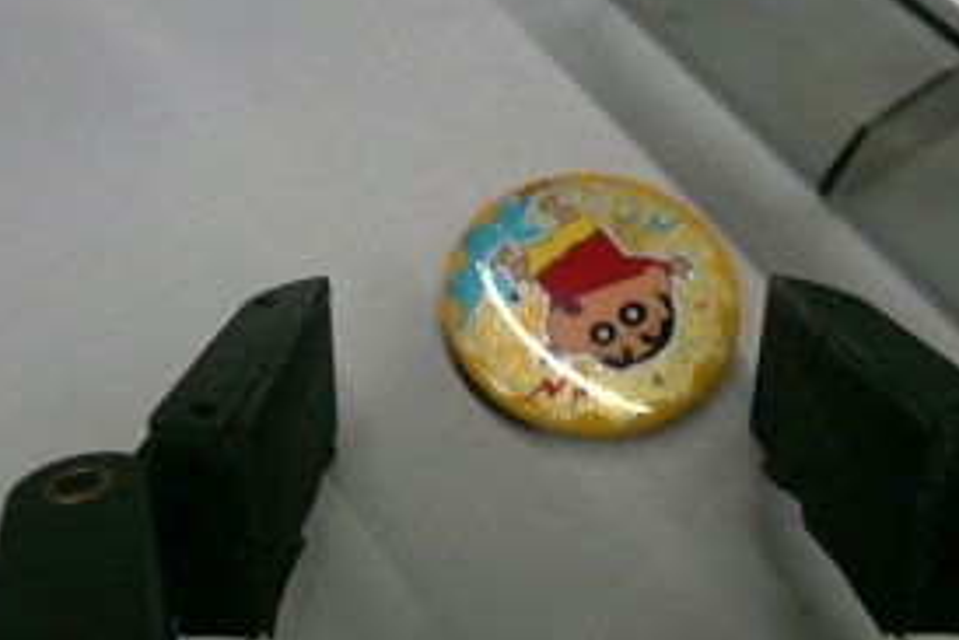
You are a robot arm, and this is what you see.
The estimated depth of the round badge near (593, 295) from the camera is 0.11 m.
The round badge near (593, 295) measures 0.04 m across.
